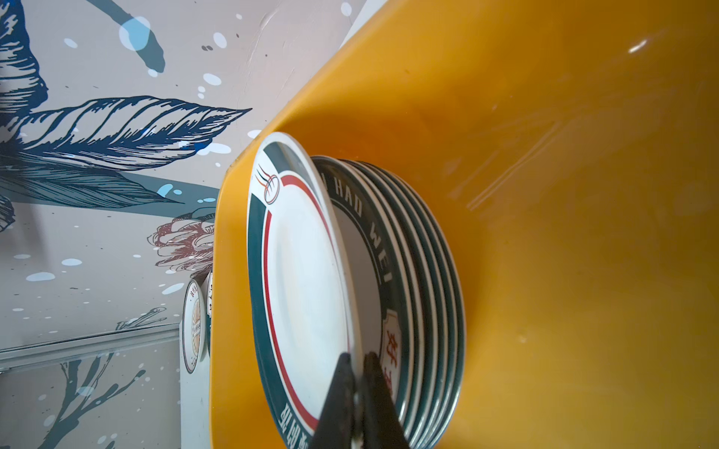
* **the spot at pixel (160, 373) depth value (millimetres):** 714
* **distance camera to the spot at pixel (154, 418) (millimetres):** 665
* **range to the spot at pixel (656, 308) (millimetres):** 87
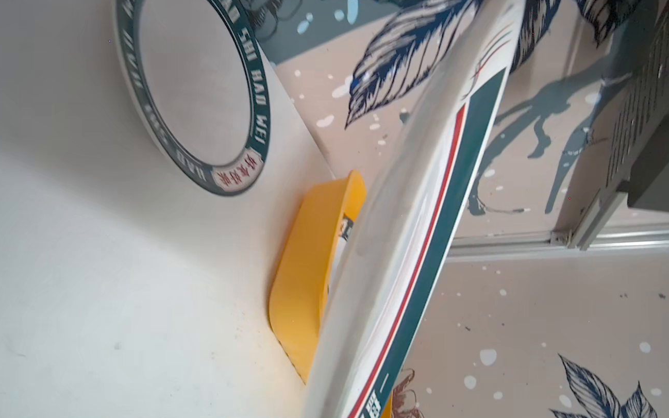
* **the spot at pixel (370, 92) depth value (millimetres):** 489
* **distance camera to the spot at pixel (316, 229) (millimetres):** 385
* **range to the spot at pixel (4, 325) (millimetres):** 137
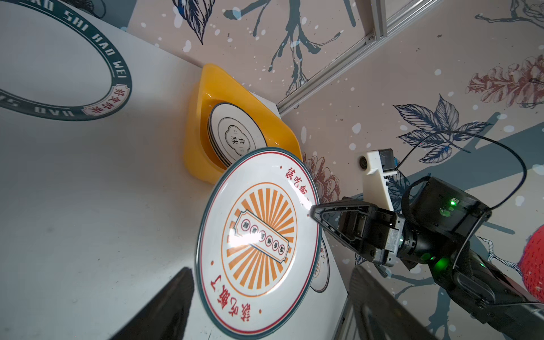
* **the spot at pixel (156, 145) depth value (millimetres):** 313
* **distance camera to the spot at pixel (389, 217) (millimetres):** 246
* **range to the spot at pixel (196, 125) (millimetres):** 299
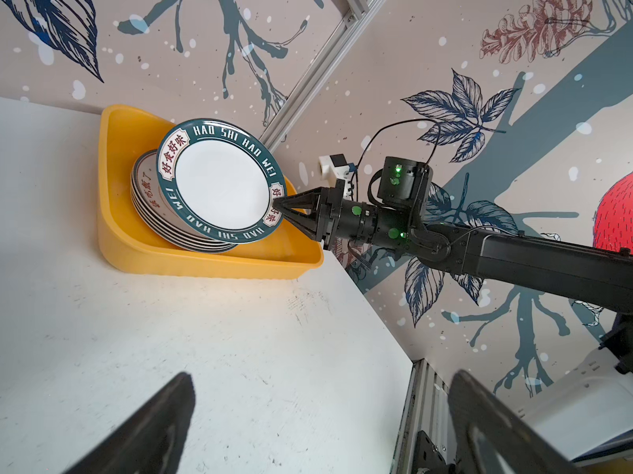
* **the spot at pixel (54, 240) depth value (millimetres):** 292
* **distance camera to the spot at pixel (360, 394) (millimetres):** 475
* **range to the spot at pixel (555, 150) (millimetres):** 501
